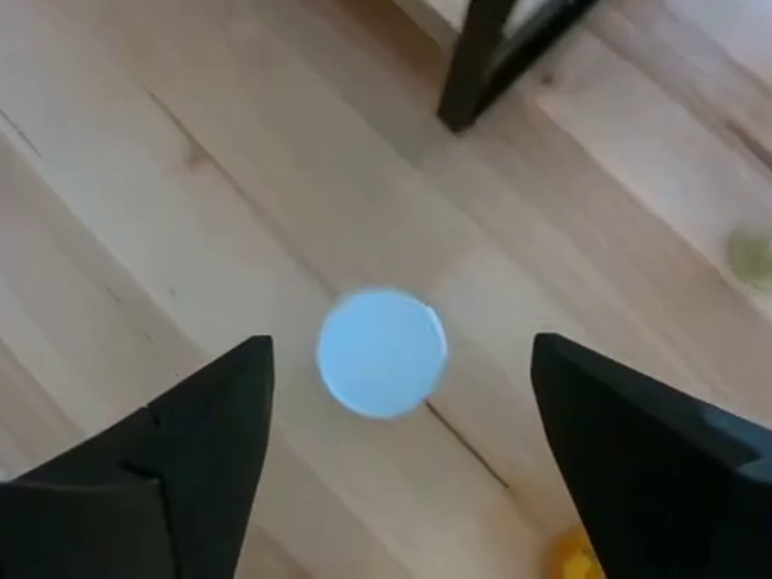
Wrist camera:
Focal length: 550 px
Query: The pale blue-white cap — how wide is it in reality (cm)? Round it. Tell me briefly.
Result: Somewhere near 3 cm.
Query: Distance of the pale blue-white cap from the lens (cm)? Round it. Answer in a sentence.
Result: It's roughly 11 cm from the lens.
